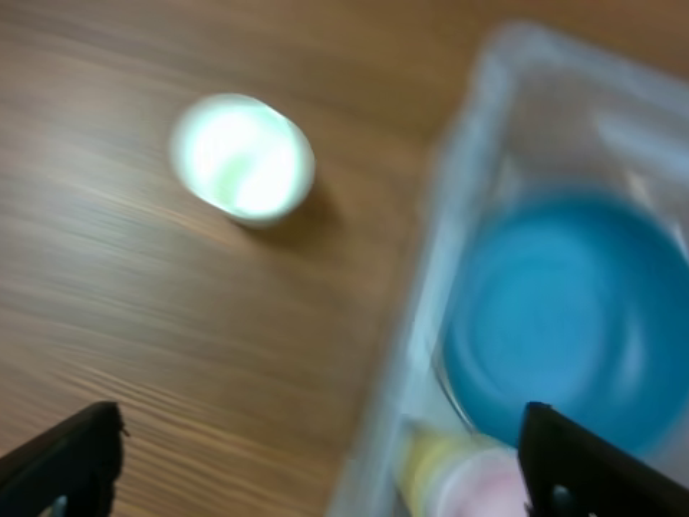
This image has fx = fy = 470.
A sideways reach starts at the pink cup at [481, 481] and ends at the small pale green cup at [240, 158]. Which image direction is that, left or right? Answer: left
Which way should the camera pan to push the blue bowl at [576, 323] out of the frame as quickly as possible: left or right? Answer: left
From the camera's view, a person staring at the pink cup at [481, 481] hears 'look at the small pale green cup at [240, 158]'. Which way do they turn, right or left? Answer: left
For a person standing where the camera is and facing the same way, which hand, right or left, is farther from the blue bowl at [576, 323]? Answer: left
